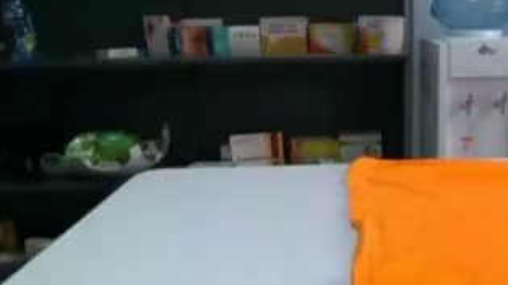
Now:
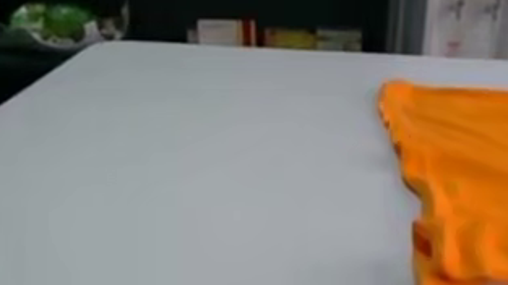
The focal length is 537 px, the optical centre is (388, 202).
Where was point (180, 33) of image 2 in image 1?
[215, 149]
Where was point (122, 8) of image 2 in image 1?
[163, 131]
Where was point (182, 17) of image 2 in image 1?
[218, 132]
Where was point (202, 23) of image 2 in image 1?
[233, 138]
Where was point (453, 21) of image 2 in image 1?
[464, 118]
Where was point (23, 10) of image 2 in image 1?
[77, 141]
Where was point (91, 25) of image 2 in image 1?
[136, 148]
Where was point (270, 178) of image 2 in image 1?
[285, 284]
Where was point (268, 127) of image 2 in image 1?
[285, 238]
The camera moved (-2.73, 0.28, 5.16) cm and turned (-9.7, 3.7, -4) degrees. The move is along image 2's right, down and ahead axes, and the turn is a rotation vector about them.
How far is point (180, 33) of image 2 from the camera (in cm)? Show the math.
Match in image 1: (215, 149)
Lens distortion: small
With the camera's turn undone = (215, 149) rotated by (9.7, -3.7, 4) degrees = (177, 38)
Parallax in y = 38 - 33 = 5 px, too small to triangulate
Depth ~ 173.8 cm
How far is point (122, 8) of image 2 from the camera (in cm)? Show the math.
Match in image 1: (163, 131)
Lens distortion: small
With the camera's turn undone = (163, 131) rotated by (9.7, -3.7, 4) degrees = (120, 13)
Parallax in y = 13 - 8 = 5 px, too small to triangulate
Depth ~ 168.0 cm
